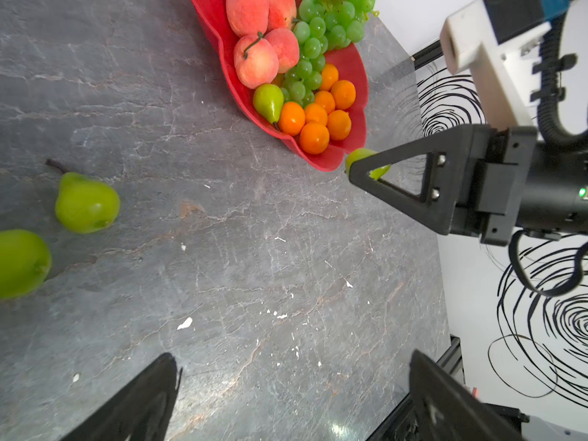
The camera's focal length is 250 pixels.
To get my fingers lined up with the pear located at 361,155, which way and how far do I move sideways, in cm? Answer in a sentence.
The lateral offset of the pear located at 361,155 from the gripper fingertips is 5.6cm right.

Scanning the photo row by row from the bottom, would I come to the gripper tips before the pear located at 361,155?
Yes.

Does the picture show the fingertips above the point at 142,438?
Yes.

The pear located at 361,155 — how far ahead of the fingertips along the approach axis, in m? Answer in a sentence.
The forward distance from the fingertips along the gripper's pointing direction to the pear located at 361,155 is 0.144m.

